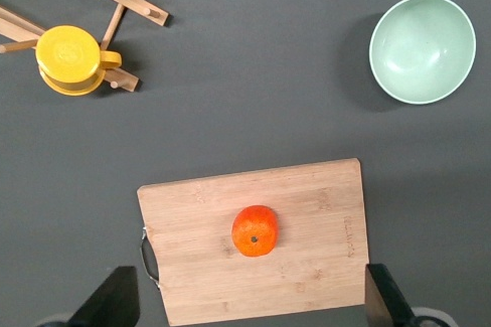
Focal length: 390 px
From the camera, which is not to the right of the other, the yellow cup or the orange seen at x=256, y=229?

the yellow cup

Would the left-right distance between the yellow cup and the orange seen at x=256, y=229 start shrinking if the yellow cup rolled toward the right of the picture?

yes

